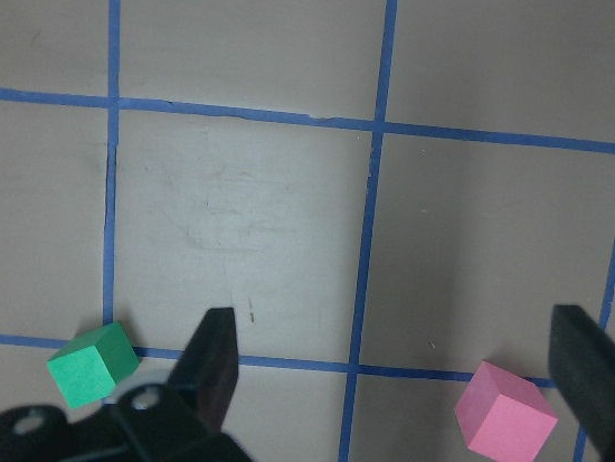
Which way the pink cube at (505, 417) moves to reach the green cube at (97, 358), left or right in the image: left.
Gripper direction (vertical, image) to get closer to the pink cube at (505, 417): down.
